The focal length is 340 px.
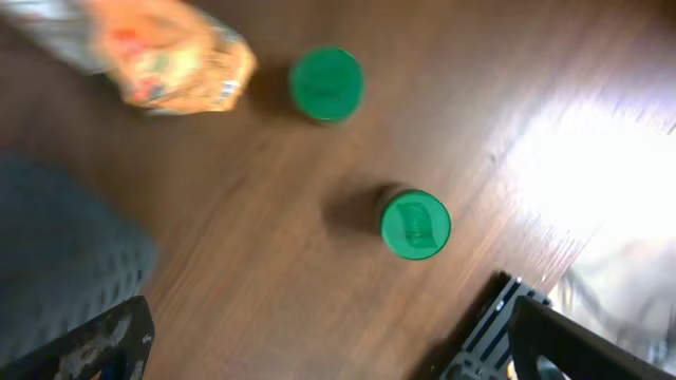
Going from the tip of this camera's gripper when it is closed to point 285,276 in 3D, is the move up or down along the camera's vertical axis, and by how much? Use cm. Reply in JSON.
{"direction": "down", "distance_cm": 7.2}

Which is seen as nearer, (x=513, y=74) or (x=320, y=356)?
(x=513, y=74)

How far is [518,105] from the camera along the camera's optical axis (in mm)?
389

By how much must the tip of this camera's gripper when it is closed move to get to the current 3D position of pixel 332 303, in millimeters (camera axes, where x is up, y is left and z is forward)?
(-106, 3, 327)

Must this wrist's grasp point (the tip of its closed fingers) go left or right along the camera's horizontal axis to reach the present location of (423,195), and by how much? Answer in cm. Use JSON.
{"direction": "right", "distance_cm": 8.3}

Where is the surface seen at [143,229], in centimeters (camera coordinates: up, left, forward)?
(-5.1, 23.8, 42.3)

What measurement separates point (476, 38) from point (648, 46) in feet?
0.612

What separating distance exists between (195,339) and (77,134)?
0.966 feet

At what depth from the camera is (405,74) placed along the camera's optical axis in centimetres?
39.2

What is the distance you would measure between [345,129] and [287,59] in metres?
0.105

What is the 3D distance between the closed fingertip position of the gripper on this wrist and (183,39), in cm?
26.4

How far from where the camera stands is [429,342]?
42.0 centimetres

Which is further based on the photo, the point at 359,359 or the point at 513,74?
the point at 359,359

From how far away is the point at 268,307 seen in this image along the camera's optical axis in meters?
0.426

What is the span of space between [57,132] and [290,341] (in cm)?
38.8

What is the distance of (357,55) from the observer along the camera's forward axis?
0.393 metres

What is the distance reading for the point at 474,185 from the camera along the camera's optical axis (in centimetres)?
39.9

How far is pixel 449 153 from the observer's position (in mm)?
398

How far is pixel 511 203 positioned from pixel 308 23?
314mm

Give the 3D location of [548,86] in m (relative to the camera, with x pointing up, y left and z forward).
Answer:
(0.117, -0.242, 0.385)

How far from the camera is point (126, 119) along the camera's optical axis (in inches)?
16.26

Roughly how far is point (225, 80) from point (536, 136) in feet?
1.155

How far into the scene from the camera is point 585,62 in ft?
1.251

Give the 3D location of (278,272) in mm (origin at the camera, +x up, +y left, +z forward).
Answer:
(-103, 69, 421)
